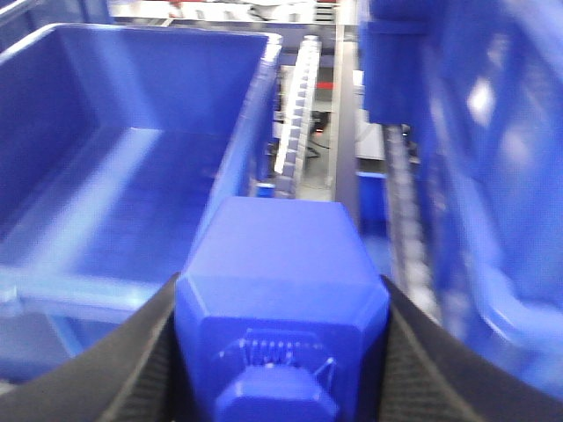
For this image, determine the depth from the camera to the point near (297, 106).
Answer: 31.6 inches.
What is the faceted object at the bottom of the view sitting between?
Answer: Two dark gripper fingers
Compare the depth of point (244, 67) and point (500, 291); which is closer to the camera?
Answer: Point (500, 291).
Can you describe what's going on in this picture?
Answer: A faceted blue object is held up close to the camera between dark gripper fingers. Behind it are large blue open-topped containers on the left and right, with pale rails or strips running between them. The background is a little blurry.
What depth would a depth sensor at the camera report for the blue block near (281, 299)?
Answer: 3.4 inches.
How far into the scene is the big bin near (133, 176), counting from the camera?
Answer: 24.7 inches.
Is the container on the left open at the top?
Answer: Yes, it's open.
